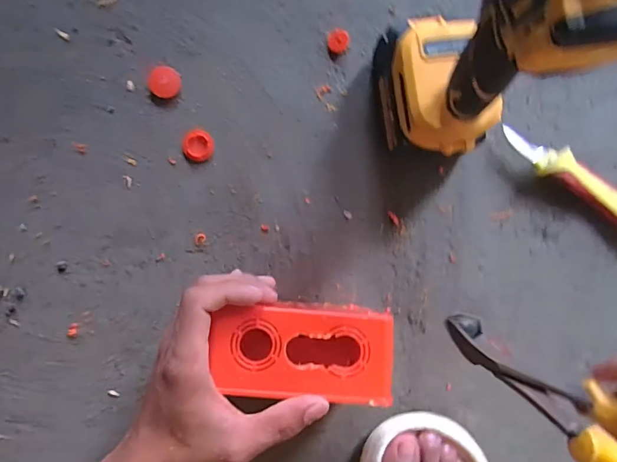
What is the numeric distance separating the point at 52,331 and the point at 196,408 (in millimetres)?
213

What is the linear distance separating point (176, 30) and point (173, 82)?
4.7 centimetres

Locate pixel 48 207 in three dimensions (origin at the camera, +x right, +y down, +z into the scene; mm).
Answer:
(-230, -21, 393)

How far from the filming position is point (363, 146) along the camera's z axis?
40.7cm

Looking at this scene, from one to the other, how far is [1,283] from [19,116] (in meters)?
0.148

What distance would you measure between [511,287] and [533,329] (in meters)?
0.044

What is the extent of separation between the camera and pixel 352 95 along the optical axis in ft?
1.341

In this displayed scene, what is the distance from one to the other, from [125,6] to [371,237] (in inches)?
11.83

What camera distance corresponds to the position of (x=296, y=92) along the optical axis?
403mm

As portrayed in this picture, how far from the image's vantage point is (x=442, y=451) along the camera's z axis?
14.80 inches

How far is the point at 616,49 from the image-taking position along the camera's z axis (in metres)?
0.188

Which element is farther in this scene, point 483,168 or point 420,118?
point 483,168

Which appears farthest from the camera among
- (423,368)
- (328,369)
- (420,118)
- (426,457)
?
(423,368)

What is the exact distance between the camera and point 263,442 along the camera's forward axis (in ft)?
0.862

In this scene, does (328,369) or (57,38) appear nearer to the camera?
(328,369)

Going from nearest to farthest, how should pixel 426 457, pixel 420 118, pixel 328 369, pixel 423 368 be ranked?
pixel 328 369 < pixel 420 118 < pixel 426 457 < pixel 423 368

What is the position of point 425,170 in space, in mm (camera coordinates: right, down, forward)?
(109, -56, 412)

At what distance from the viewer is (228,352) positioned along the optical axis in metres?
0.282

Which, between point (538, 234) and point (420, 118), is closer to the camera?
point (420, 118)

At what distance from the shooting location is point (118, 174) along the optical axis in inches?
15.64

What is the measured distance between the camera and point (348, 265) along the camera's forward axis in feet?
1.341

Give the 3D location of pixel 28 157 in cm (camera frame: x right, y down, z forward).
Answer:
(-24.7, -6.5, 39.0)

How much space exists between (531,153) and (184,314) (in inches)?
12.92
